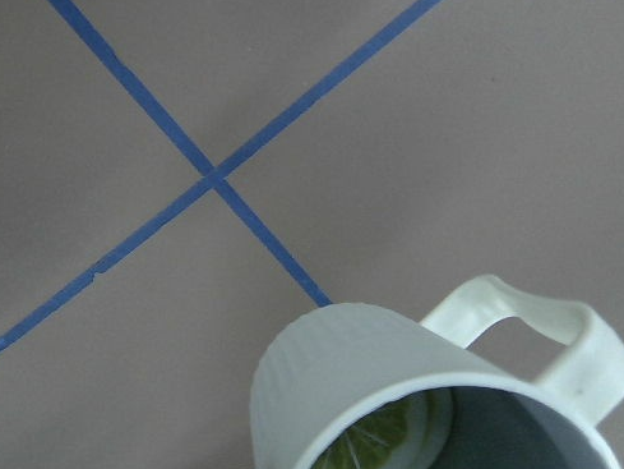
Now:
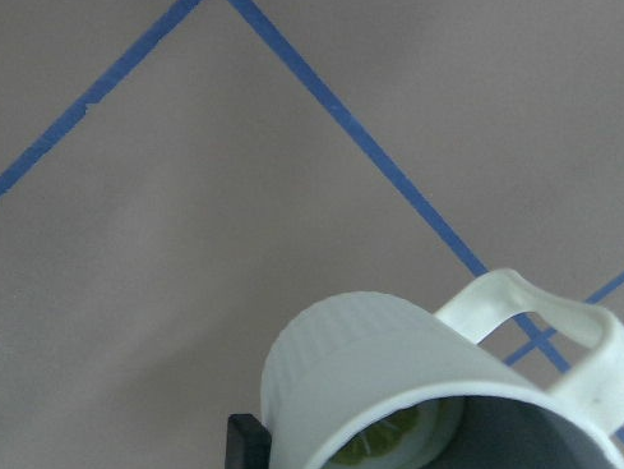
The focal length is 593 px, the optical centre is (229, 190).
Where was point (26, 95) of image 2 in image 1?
[43, 264]
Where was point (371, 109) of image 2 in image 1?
[336, 283]
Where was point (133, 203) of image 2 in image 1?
[126, 353]
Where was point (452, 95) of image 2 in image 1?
[404, 274]
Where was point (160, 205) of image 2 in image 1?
[149, 355]
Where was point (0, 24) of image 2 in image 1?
[29, 210]
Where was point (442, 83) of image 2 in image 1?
[396, 265]
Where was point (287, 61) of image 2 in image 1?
[268, 245]
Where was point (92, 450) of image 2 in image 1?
out of view
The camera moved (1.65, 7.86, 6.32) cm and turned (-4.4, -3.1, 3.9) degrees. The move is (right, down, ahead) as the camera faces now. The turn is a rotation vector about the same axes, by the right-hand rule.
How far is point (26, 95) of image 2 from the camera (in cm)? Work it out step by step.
Same point in image 1: (43, 264)
Lens distortion: small
Without the rotation = (43, 264) rotated by (4.4, 3.1, -3.9) degrees = (83, 228)
Disparity in y = 228 - 95 = 133 px
Pixels from centre = 228 - 190 = 38 px
Depth = (focal length * move down - pixels from centre * move ahead) / disparity = (593 * 7.86 - 38 * 6.32) / 133 = (4660.98 - 240.16) / 133 = 4420.82 / 133 = 33.2 cm
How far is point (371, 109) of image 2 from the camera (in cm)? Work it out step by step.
Same point in image 1: (336, 283)
Lens distortion: small
Without the rotation = (336, 283) rotated by (4.4, 3.1, -3.9) degrees = (373, 229)
Disparity in y = 229 - 109 = 120 px
Pixels from centre = 229 - 190 = 39 px
Depth = (focal length * move down - pixels from centre * move ahead) / disparity = (593 * 7.86 - 39 * 6.32) / 120 = (4660.98 - 246.48) / 120 = 4414.5 / 120 = 36.8 cm
